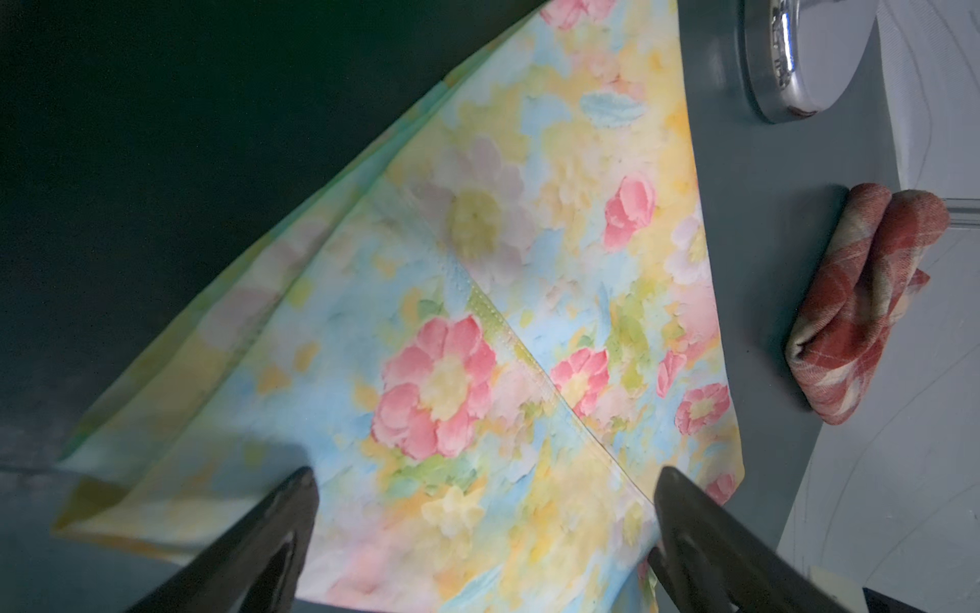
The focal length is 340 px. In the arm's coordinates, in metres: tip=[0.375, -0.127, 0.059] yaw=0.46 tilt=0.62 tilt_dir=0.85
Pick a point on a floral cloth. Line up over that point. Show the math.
Floral cloth: at (457, 341)
Spot straight below the gripper: (438, 432)
Offset right in the image: about 0.008 m
Offset up in the image: about 0.030 m
Image right, in the arm's axes = (cos(yaw), sin(yaw)) = (cos(0.46), sin(0.46)) = (0.896, 0.444)
Image up, in the arm's axes = (-sin(yaw), cos(yaw)) = (-0.444, 0.896)
Move = offset right * image right + offset up * image up = 0.008 * (0.896, 0.444) + 0.030 * (-0.444, 0.896) = (-0.006, 0.030) m
Target = tip + move = (0.375, -0.127) + (-0.006, 0.030) = (0.369, -0.097) m
Length of the move = sqrt((-0.006)^2 + 0.030^2) = 0.031 m
Already lined up (within 0.02 m)? 0.031 >= 0.02, so no
